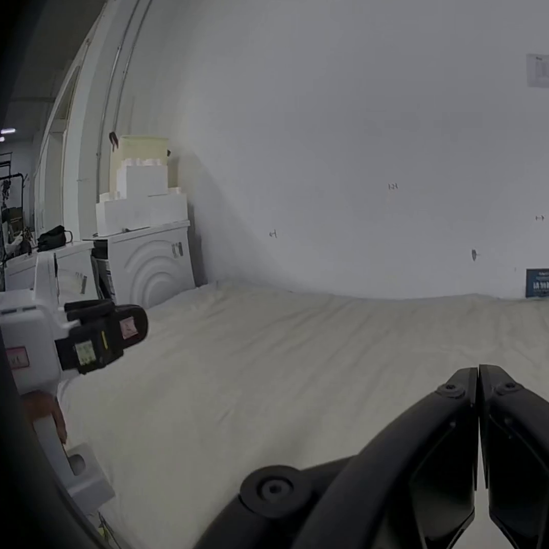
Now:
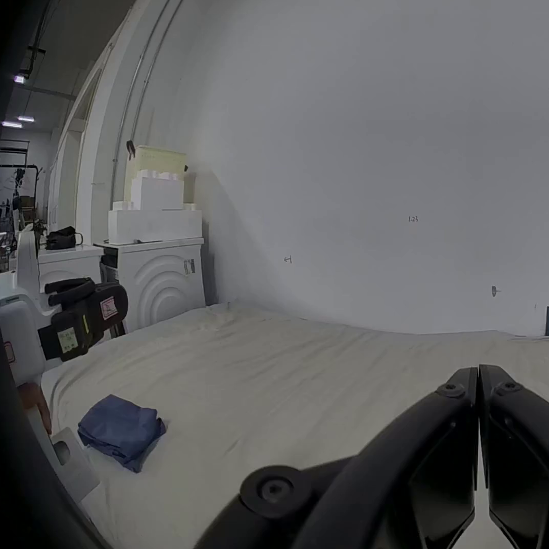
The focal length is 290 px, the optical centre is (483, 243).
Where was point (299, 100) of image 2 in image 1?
[277, 76]
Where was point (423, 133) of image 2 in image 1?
[401, 102]
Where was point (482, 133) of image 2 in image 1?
[459, 100]
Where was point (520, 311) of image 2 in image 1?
[500, 273]
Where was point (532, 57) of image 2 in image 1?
[509, 25]
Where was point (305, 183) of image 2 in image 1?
[287, 157]
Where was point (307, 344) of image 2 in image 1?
[294, 314]
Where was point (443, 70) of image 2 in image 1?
[420, 39]
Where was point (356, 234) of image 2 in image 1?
[338, 204]
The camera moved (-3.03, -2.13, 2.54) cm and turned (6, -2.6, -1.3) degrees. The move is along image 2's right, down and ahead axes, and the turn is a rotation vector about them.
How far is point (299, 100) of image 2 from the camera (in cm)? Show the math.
Match in image 1: (277, 76)
Lens distortion: too large to triangulate
Depth ~ 114.7 cm
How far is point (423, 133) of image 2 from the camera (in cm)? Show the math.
Match in image 1: (401, 102)
Lens distortion: too large to triangulate
Depth ~ 114.0 cm
